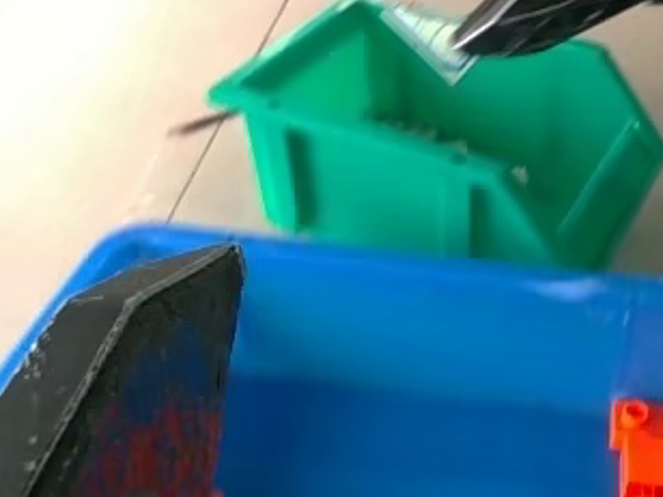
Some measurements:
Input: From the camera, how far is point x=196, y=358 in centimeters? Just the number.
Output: 8.7
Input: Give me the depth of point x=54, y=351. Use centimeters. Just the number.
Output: 7.3
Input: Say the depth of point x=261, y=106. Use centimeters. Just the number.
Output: 34.6
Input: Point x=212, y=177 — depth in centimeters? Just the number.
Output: 43.5
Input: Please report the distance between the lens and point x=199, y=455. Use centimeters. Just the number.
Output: 8.8
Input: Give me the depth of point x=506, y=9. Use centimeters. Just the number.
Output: 29.2
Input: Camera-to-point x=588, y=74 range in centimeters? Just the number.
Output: 35.2
